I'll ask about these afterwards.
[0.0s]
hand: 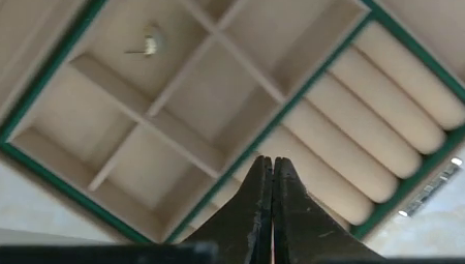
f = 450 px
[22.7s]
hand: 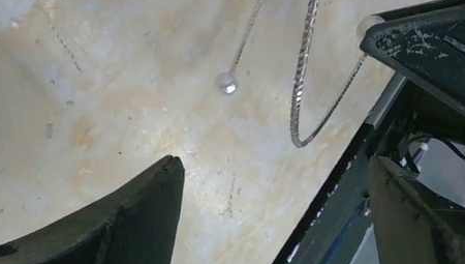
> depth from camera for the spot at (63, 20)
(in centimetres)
17.3 cm
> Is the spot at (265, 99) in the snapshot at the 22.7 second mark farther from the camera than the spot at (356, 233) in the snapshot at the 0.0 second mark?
yes
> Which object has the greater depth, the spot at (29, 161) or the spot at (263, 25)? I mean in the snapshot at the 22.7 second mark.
the spot at (263, 25)
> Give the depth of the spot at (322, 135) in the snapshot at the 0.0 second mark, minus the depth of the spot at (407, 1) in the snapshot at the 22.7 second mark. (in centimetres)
-20.6 cm
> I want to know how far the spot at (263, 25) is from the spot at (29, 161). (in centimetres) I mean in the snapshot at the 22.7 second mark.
14.5 cm
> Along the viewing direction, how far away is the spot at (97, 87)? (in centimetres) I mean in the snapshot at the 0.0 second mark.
19.5 cm
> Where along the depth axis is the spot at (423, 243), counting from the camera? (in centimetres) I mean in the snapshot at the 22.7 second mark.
9.1 cm
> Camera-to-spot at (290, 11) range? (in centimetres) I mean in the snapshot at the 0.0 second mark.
19.3 cm
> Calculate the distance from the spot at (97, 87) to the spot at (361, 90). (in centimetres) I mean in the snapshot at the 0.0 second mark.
11.3 cm
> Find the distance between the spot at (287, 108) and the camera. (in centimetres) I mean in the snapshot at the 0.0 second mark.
19.2 cm
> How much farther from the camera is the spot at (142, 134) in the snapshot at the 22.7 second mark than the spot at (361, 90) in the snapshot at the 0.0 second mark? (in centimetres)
3.0 cm
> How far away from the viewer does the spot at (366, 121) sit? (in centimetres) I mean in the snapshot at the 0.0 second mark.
19.2 cm
